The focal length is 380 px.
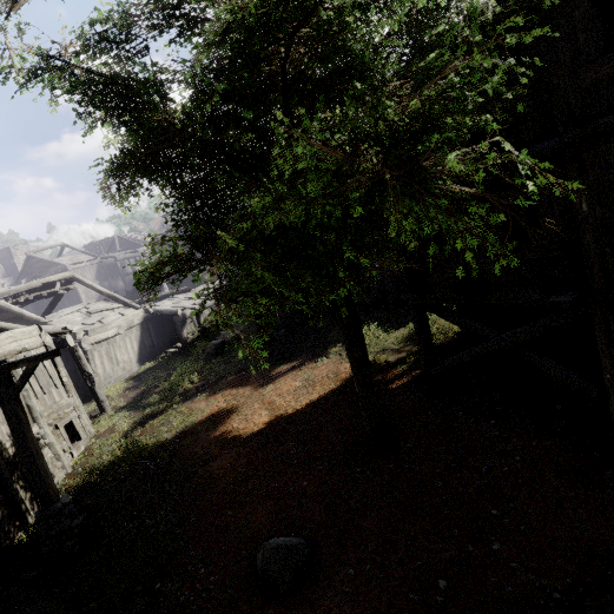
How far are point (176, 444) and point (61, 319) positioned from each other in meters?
11.8

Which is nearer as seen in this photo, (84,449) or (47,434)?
(47,434)

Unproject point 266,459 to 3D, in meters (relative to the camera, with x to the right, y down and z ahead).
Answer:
(-1.09, 4.16, 10.72)

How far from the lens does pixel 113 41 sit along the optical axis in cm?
545

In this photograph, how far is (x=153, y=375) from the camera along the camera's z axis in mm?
20669

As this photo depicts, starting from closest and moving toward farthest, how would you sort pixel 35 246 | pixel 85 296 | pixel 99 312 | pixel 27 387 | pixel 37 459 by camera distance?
pixel 37 459 → pixel 27 387 → pixel 99 312 → pixel 85 296 → pixel 35 246

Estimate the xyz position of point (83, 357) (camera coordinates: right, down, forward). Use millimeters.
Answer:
(-9728, 2177, 16559)

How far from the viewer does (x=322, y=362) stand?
16.0m

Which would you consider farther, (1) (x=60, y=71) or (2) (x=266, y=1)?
(1) (x=60, y=71)

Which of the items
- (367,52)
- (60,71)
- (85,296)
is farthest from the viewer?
(85,296)

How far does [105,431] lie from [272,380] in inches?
273

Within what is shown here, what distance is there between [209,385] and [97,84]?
13.5 m

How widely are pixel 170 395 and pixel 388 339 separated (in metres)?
9.97

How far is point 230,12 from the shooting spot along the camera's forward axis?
3991 millimetres

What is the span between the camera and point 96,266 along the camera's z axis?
47.2 metres

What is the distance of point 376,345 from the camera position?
15.6 metres

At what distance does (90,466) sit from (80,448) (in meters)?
1.54

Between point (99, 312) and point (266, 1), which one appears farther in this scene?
point (99, 312)

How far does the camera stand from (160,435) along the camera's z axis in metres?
13.8

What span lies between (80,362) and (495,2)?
18381 millimetres

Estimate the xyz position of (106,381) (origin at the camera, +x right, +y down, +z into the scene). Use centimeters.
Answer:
(-1058, 389, 2023)

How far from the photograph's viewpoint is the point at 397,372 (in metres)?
13.1

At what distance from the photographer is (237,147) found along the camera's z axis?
6.90m
